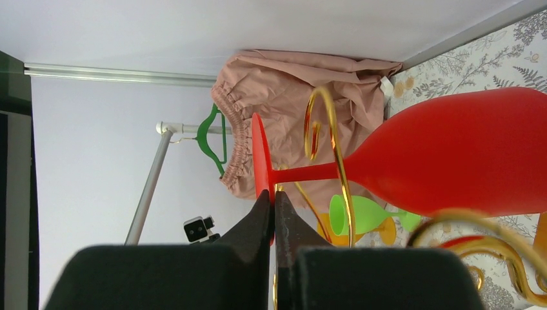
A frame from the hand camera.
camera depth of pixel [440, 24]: 46.0 centimetres
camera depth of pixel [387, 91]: 67.3 centimetres
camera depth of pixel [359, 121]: 74.0 centimetres
